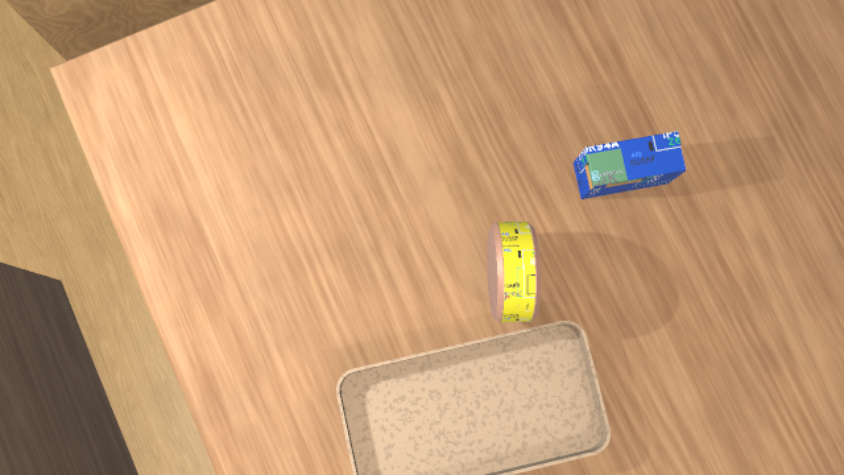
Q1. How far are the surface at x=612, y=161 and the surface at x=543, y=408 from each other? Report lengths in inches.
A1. 8.7 inches

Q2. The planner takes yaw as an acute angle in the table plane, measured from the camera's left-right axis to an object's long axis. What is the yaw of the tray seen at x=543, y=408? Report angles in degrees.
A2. 13 degrees

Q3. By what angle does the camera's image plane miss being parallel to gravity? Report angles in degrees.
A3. 81 degrees

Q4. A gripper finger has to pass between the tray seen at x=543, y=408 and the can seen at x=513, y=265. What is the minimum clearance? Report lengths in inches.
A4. 0.3 inches

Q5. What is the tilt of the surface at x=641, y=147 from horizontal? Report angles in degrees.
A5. 0 degrees

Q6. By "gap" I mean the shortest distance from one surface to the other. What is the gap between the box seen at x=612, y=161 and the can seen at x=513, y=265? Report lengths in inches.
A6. 2.5 inches

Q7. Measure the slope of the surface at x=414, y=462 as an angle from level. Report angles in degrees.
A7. 0 degrees

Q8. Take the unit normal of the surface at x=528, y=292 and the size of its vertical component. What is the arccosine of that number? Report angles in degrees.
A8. 30 degrees

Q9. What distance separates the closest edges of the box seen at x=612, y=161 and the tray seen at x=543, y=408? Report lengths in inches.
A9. 4.5 inches

